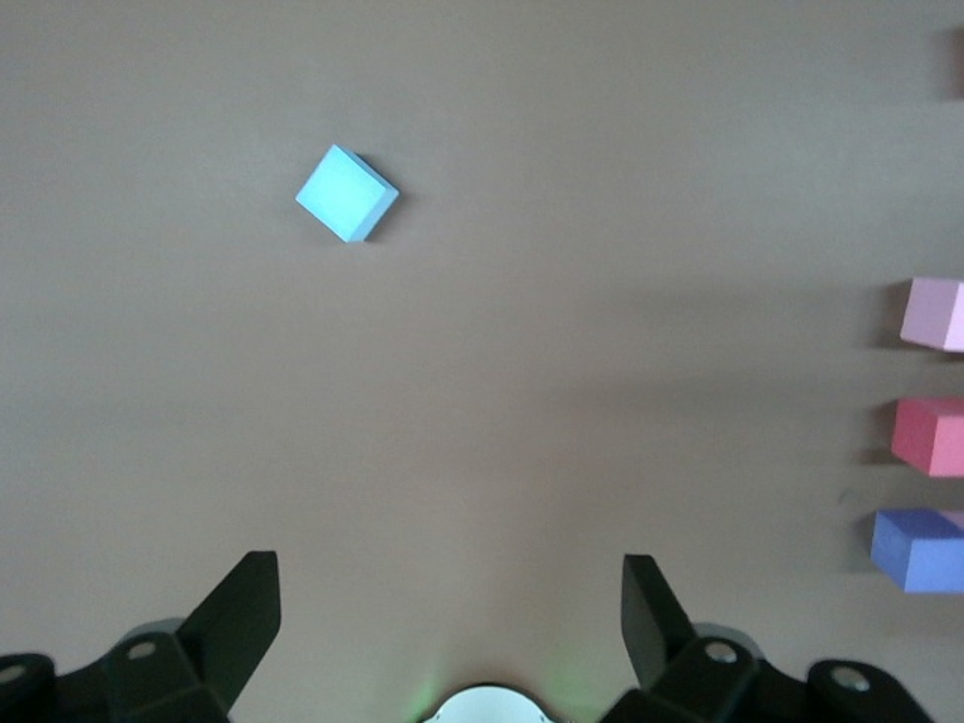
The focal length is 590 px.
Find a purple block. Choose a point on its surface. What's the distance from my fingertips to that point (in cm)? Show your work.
Where the fingertips would meet: pixel (450, 588), depth ~ 16.4 cm
Purple block: pixel (919, 543), depth ~ 56.8 cm
Forward = object depth - fingertip depth = 56.8 - 16.4 = 40.4 cm
Right of the fingertips ~ 43.5 cm
Down from the fingertips ~ 11.0 cm
Straight-line distance = sqrt(forward**2 + right**2 + down**2) = sqrt(40.4**2 + 43.5**2 + 11.0**2) = 60.4 cm
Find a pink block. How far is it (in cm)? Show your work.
Location: (928, 430)
Edge pixels: (927, 398), (927, 473)
Size in the image = 473 - 398 = 75 px
Real size ~ 7.4 cm
Depth = focal length * real size / size in the image = 590 * 7.4 / 75 = 58.2 cm
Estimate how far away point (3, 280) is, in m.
0.613
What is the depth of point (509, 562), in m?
0.664
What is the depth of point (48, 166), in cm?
58.2
